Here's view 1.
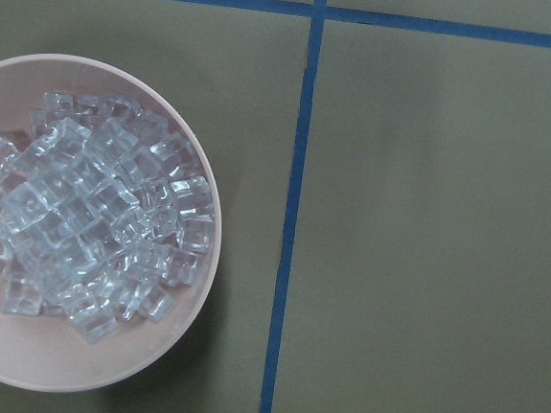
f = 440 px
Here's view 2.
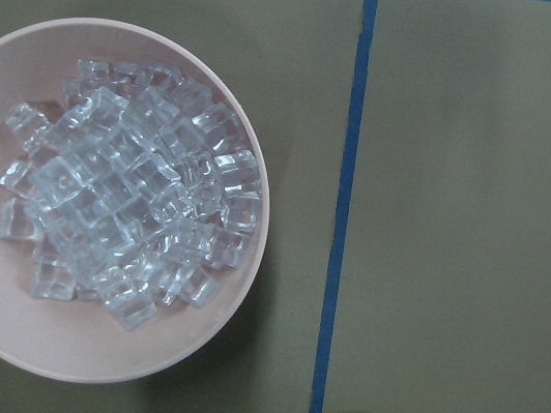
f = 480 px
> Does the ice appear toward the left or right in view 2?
left
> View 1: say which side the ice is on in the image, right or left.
left
